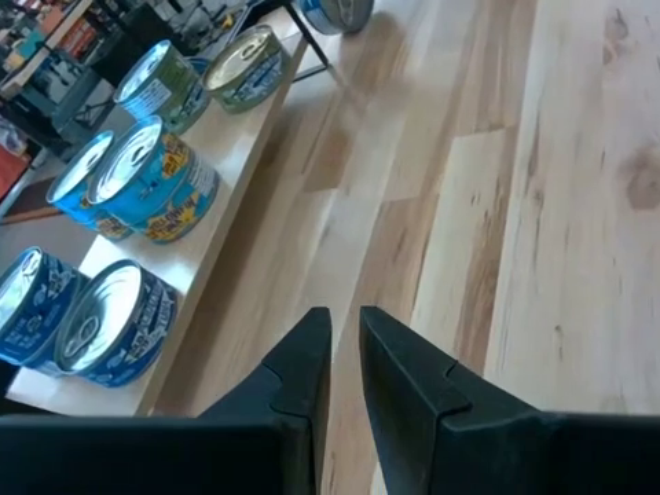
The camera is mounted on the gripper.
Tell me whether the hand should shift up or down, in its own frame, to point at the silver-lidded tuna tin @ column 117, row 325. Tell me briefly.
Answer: The gripper should go down.
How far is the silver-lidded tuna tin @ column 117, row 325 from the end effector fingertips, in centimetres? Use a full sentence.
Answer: The straight-line distance between the gripper tips and the silver-lidded tuna tin @ column 117, row 325 is 21.2 centimetres.
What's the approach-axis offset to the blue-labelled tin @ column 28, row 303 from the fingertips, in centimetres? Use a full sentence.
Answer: The approach depth from the fingertips to the blue-labelled tin @ column 28, row 303 is about 18.6 centimetres.
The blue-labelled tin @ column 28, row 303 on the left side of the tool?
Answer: Yes
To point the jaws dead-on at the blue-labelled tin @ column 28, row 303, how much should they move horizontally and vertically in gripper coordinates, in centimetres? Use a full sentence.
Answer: Move the gripper 21.0 centimetres to the left and 8.6 centimetres down.
